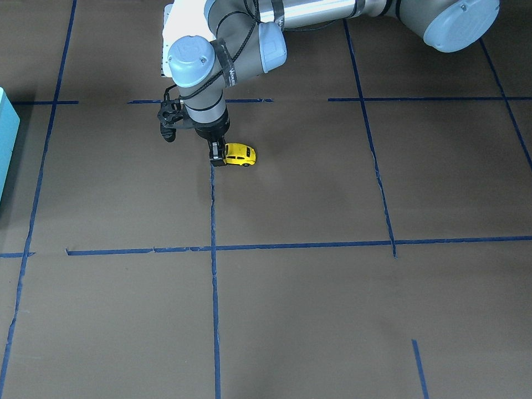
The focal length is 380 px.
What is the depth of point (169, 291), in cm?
79.2
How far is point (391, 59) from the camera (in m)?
1.08
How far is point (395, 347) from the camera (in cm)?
76.0
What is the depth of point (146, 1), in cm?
112.9
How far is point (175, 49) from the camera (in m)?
0.61
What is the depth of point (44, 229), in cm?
83.5
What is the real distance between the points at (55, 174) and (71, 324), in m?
0.34
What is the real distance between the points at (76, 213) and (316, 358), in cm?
59.6
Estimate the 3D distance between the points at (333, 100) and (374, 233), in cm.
37.8
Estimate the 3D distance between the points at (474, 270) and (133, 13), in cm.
111.7
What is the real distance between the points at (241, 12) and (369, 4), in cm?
27.5
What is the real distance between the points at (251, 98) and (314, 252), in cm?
43.9
